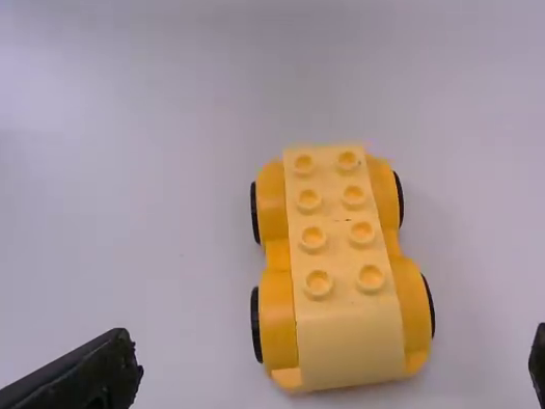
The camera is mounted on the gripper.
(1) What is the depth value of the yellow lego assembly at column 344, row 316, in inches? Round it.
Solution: 5 in
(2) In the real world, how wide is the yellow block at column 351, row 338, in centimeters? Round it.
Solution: 3 cm
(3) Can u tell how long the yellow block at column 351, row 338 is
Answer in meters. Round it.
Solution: 0.09 m
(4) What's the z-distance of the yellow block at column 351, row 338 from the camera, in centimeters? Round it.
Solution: 12 cm
